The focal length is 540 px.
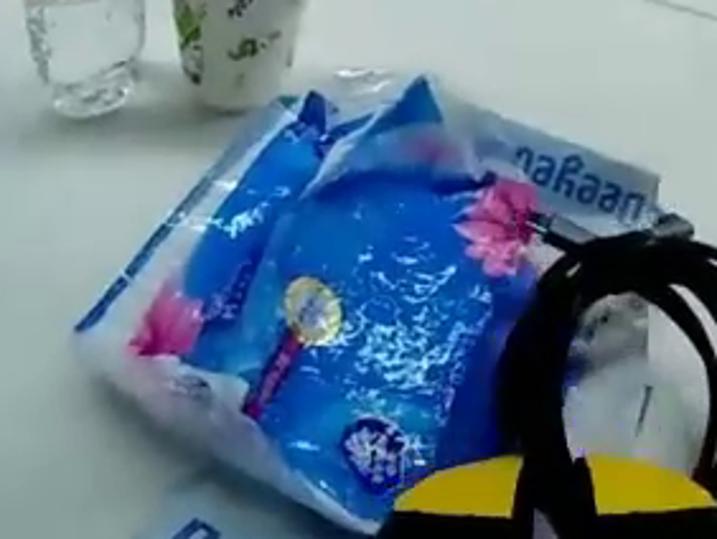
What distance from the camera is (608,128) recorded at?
0.864 feet

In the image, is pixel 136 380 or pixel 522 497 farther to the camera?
pixel 136 380

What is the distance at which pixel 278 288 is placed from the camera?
14.3 centimetres

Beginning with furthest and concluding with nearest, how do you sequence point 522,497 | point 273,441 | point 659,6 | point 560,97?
point 659,6 → point 560,97 → point 273,441 → point 522,497

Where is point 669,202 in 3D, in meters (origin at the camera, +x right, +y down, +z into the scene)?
(0.152, -0.033, 0.232)

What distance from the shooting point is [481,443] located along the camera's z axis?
143 millimetres

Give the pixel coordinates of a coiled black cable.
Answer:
(652, 352)

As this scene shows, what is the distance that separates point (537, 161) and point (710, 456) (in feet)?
0.426

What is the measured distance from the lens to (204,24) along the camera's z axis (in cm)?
19.6

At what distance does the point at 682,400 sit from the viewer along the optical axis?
0.166 metres

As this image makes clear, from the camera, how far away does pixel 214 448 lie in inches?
4.63

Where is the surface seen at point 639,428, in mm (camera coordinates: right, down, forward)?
(89, 55, 155)

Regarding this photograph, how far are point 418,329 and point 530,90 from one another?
0.594 feet

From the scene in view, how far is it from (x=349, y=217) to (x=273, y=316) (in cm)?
4.2

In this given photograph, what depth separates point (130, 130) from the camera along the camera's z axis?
22.8cm

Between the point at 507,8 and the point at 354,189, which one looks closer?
the point at 354,189

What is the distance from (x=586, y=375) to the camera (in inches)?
6.57

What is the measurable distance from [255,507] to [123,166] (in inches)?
5.92
